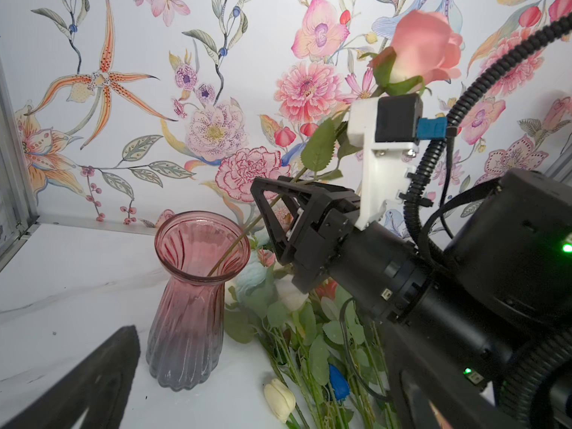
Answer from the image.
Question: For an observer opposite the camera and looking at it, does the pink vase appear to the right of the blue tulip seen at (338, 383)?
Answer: yes

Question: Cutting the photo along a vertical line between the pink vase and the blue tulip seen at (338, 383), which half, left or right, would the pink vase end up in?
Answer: left

